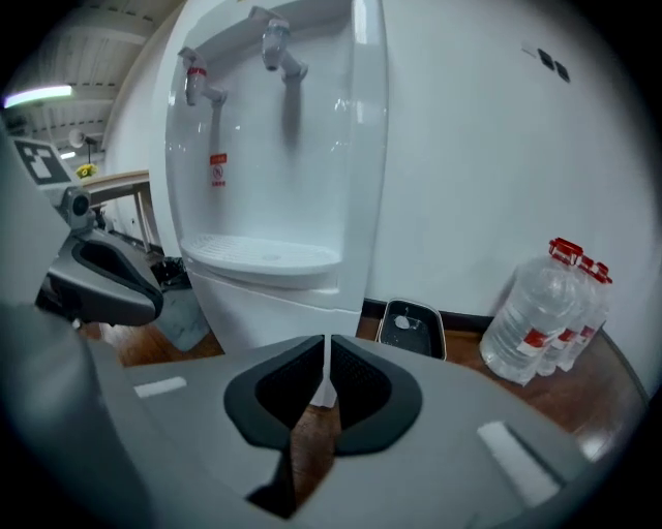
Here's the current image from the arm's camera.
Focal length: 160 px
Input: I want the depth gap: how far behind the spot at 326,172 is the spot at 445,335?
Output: Close to 0.375 meters.
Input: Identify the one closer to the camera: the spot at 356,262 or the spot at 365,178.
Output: It's the spot at 365,178.
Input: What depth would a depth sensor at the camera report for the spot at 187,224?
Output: About 0.185 meters from the camera.
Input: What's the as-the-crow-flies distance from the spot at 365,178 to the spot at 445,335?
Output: Around 0.694 meters.
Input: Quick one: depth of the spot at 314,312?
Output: About 0.170 meters.
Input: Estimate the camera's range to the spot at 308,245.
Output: I'd say 0.165 meters.
